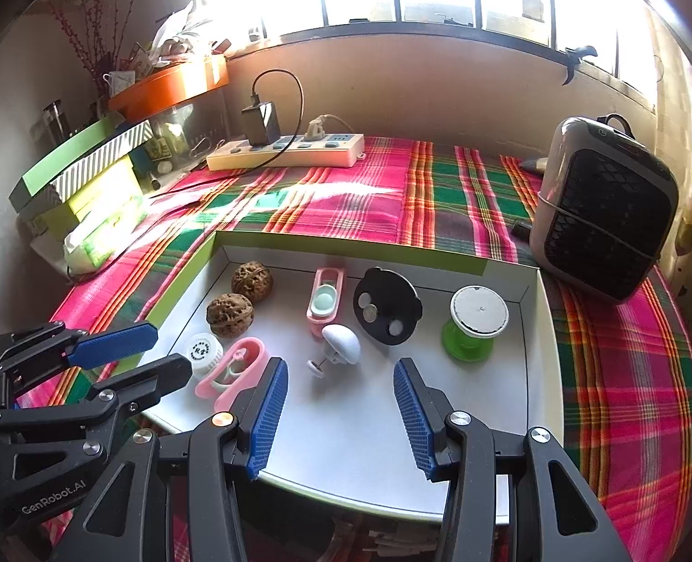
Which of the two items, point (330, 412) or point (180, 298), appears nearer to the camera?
point (330, 412)

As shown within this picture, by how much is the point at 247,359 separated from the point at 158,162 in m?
0.553

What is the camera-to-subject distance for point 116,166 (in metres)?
0.326

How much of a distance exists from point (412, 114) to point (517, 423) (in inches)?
19.45

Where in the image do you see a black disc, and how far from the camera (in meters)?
[388,307], 0.158 meters

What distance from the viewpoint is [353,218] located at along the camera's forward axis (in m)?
0.260

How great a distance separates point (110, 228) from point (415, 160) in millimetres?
421

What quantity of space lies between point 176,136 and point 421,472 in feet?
2.001

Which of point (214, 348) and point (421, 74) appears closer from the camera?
point (214, 348)

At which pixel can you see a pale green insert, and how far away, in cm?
(324, 297), 16.4 cm

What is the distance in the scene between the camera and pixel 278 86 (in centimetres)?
46.2

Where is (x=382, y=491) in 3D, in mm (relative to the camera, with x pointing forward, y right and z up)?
(106, 18, -100)

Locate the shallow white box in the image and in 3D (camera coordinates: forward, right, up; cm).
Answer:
(541, 334), at (13.1, 11.3, -2.9)

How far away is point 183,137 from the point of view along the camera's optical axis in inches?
17.24

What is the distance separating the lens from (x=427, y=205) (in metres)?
0.267

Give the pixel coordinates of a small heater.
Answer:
(605, 206)

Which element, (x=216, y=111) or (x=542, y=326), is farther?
(x=216, y=111)

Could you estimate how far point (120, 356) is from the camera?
4.58 inches

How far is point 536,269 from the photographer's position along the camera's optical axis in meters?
0.150

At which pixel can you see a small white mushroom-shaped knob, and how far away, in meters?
(342,344), 0.142 meters

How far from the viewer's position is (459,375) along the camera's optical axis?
5.72 inches

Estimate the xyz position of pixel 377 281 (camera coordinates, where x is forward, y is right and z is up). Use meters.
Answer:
(0.164, 0.018, 0.000)
